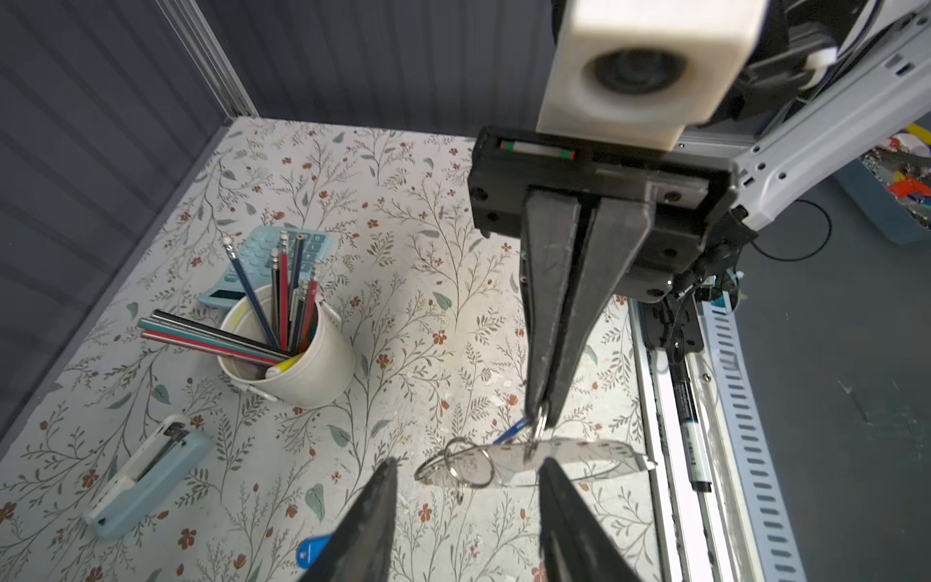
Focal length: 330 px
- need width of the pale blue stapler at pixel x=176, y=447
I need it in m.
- ~0.050 metres.
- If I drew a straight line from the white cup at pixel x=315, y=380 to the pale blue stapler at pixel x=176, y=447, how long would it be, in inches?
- ~6.4 inches.
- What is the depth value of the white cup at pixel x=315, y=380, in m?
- ~0.329 metres.
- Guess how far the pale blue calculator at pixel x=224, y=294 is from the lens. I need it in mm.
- ~409 millimetres.
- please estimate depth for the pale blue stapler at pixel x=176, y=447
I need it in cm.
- ~33.6 centimetres.
